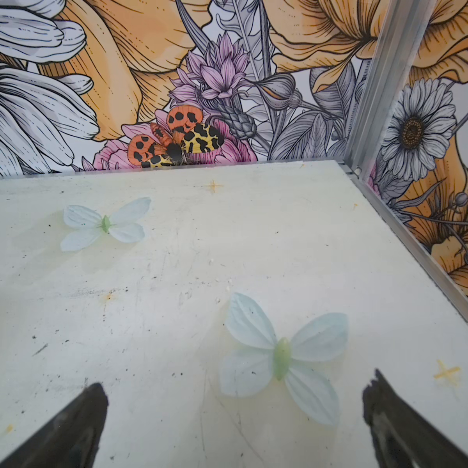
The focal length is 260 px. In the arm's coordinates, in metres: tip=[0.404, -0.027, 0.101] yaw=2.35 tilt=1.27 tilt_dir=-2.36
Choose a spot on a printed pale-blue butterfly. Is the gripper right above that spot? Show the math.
Printed pale-blue butterfly: at (275, 358)
Going straight down, the gripper lands at: (233, 454)
Gap right in the image ≈ 0.033 m
Gap up in the image ≈ 0.056 m
Image right, in the arm's axes = (cos(yaw), sin(yaw)) = (cos(2.35), sin(2.35)) = (-0.703, 0.711)
Image up, in the arm's axes = (-sin(yaw), cos(yaw)) = (-0.711, -0.703)
Move = gap right · image right + gap up · image up = 0.033 · (-0.703, 0.711) + 0.056 · (-0.711, -0.703) = (-0.063, -0.016) m
New position = tip + move = (0.404, -0.027) + (-0.063, -0.016) = (0.341, -0.043) m
Distance to move = √((-0.063)² + (-0.016)²) = 0.065 m
Lined up (within 0.02 m)? 0.065 ≥ 0.02, so no
